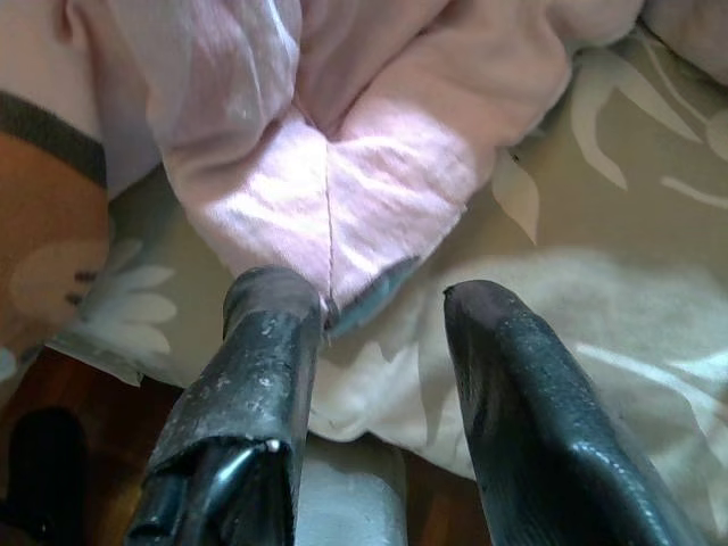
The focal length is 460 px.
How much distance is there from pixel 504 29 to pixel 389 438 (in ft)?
0.466

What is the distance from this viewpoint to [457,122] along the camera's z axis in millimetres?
136

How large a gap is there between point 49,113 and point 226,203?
0.049 metres

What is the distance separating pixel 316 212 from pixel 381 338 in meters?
0.052

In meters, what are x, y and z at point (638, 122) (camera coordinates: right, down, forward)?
(0.099, -0.051, 0.157)

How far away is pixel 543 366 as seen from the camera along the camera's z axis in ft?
0.206

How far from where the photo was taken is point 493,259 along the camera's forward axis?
15.3 centimetres

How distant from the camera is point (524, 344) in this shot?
68mm

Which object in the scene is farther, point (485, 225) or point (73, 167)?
point (485, 225)

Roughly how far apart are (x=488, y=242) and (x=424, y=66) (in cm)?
6.0

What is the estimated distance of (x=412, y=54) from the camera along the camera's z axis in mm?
130

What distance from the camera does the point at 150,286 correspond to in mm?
155

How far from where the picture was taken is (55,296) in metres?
0.140

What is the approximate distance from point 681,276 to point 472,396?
4.28 inches

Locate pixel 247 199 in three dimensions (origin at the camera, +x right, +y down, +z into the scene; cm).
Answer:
(-2.8, -1.7, 11.7)

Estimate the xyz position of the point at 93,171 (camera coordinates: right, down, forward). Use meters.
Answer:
(-0.072, -0.027, 0.125)

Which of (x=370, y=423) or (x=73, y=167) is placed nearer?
(x=73, y=167)

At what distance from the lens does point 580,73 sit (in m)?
0.158

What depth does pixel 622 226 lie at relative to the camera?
15.2 cm

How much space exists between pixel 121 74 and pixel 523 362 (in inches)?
4.60
